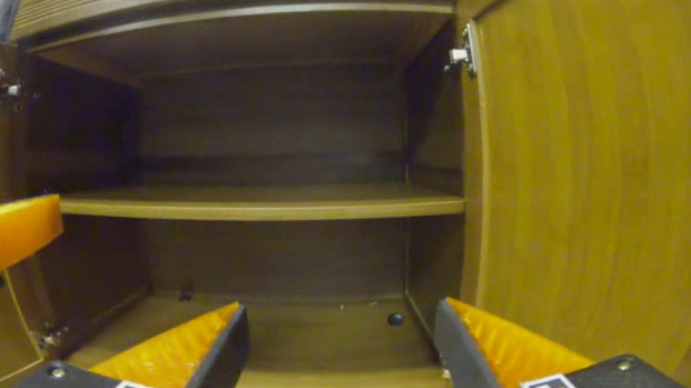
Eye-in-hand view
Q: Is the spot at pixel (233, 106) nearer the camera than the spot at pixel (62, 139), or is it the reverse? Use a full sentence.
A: Of the spot at pixel (233, 106) and the spot at pixel (62, 139), the camera is closer to the spot at pixel (62, 139).
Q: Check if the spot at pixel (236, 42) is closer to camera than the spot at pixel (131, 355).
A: No
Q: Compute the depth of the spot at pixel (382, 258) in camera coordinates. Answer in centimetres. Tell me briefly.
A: The spot at pixel (382, 258) sits 67.7 cm from the camera.
